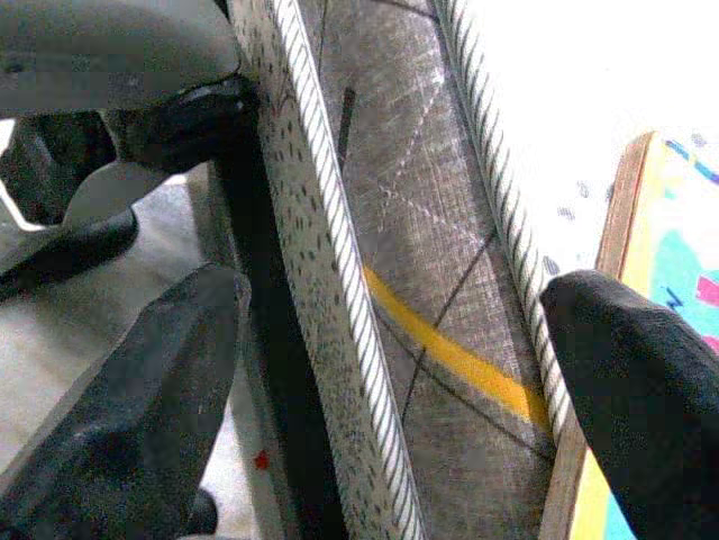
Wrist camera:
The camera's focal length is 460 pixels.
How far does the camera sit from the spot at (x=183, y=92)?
23.4 cm

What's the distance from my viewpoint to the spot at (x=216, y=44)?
22.7 cm

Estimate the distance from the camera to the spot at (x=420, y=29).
16.2 cm

